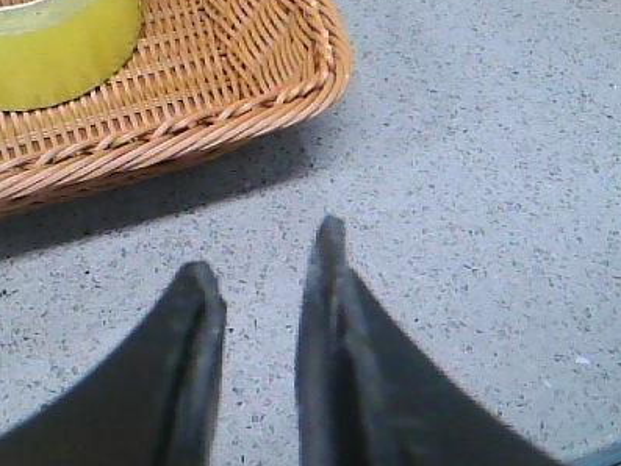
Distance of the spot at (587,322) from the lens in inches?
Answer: About 12.7 inches
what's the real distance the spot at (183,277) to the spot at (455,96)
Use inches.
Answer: About 11.6 inches
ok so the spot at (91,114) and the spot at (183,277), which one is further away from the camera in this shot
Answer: The spot at (91,114)
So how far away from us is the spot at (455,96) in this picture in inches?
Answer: About 15.0 inches
